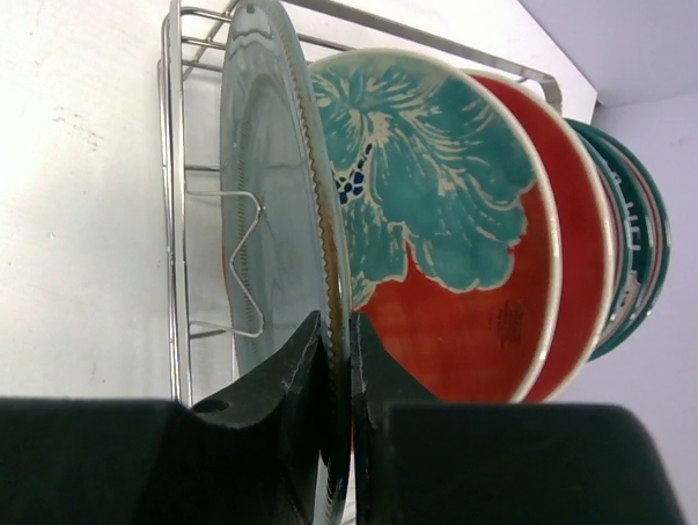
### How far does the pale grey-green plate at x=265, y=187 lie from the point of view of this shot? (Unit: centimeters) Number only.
21.8

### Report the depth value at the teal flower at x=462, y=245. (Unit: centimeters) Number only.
21.3

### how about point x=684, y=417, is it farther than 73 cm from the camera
no

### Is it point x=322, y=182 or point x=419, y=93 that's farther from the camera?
point x=419, y=93

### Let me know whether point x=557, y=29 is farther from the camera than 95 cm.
no

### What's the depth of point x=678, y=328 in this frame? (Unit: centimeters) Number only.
51.4

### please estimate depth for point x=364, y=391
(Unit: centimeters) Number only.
8.2

